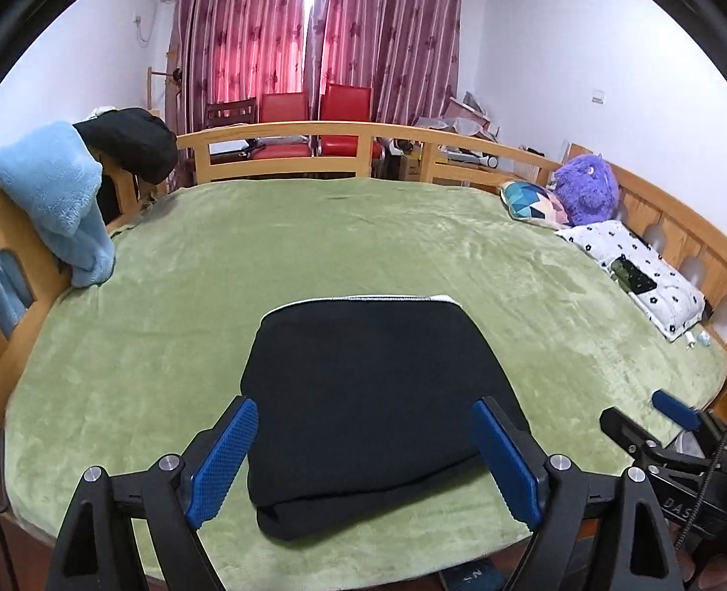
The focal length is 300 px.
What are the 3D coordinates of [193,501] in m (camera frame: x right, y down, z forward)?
(-0.046, 0.054, 0.057)

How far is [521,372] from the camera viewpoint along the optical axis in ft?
1.410

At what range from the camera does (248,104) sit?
6.112 ft

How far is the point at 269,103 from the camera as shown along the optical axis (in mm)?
1864

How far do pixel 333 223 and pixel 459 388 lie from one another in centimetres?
60.4

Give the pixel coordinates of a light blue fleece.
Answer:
(60,198)

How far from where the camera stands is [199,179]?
3.358ft

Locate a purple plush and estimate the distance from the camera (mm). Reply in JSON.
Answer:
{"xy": [588, 188], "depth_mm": 1015}

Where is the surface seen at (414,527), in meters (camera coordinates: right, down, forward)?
(0.053, 0.238, 0.240)

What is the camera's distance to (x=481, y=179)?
4.075 ft

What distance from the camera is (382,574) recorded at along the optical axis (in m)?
0.197

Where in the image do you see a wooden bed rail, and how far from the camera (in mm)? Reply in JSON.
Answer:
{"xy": [281, 149], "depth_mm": 1682}

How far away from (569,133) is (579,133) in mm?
75

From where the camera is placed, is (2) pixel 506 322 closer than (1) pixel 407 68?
Yes

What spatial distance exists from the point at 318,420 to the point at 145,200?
112.5 centimetres

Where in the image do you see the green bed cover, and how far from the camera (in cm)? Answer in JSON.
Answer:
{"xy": [319, 243], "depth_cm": 72.2}

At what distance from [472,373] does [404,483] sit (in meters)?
0.169

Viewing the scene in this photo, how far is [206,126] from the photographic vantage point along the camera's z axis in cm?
187.2

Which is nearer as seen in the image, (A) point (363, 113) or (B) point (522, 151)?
(B) point (522, 151)

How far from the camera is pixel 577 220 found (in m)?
1.091

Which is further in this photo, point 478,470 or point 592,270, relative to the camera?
point 592,270
